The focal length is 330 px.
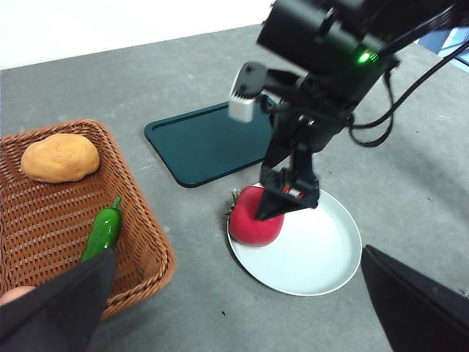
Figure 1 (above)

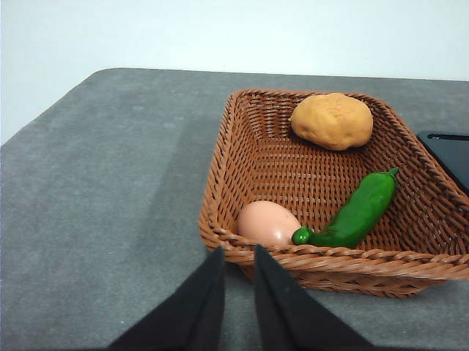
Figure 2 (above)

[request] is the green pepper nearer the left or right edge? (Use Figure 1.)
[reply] left
